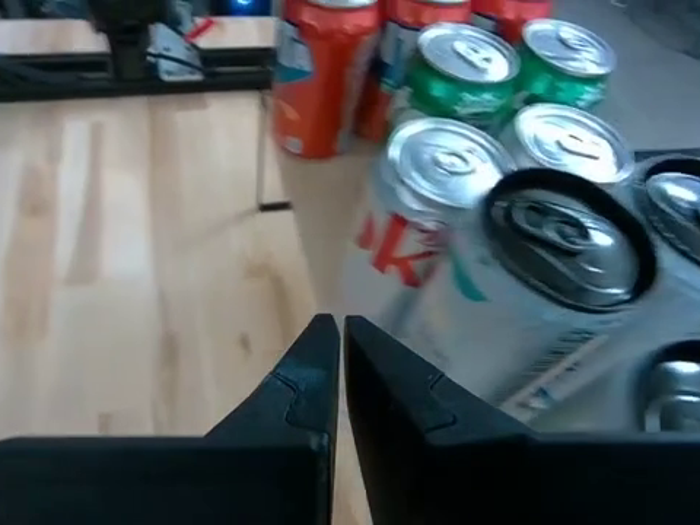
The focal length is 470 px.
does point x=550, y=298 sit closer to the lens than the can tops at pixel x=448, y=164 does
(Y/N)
Y
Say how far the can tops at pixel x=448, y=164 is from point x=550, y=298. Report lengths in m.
About 0.095 m apart.
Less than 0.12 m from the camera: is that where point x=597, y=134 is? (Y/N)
N
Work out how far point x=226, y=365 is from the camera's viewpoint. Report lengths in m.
Looks like 0.411 m.
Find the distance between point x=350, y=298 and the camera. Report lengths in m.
Its depth is about 0.265 m.
